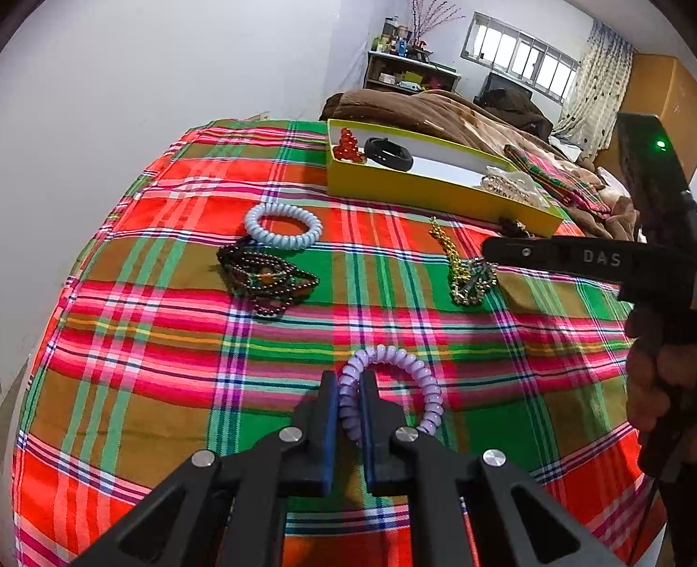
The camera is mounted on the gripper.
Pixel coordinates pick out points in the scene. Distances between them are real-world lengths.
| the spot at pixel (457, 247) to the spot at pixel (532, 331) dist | 0.090 m |
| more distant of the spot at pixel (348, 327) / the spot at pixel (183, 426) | The spot at pixel (348, 327) |
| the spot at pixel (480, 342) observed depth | 0.156 m |
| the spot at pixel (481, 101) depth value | 1.803 m |
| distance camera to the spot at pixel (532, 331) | 0.170 m |
